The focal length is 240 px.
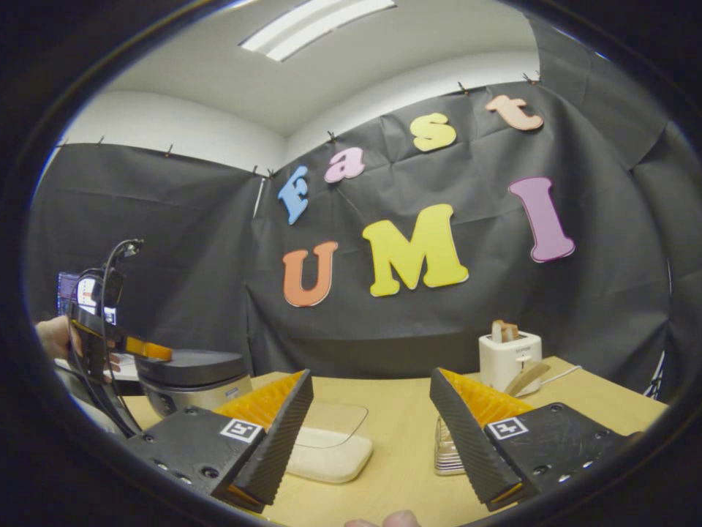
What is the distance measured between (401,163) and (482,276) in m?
0.629

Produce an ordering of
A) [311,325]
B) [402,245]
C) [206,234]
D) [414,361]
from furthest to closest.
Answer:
[206,234], [311,325], [402,245], [414,361]

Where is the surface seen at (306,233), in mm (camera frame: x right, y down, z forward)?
(-225, -176, 1186)

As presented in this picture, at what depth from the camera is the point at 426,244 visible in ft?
2.626

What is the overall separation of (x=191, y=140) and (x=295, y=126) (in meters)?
1.436

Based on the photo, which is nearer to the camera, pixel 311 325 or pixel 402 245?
pixel 402 245

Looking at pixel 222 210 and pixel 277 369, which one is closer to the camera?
pixel 277 369

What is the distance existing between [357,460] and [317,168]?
142.0 cm

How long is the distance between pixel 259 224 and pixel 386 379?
126.5cm

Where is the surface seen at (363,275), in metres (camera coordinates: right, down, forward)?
(0.047, 0.051, 0.930)

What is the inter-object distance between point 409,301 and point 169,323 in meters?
1.155

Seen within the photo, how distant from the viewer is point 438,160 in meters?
0.840

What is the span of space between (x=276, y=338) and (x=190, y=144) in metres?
2.056

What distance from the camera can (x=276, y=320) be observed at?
115.6 cm

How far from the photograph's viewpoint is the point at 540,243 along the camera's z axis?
56.7cm

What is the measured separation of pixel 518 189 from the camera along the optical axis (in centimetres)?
63.0

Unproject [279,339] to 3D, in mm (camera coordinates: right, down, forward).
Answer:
(-367, 429, 1126)

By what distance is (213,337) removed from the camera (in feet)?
3.599

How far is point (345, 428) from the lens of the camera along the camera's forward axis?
0.430 m

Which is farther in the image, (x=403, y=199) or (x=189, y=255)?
(x=189, y=255)

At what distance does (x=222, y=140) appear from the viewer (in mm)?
1894

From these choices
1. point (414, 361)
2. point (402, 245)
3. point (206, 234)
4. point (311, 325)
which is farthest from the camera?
point (206, 234)

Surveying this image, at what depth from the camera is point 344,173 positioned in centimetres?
112.9
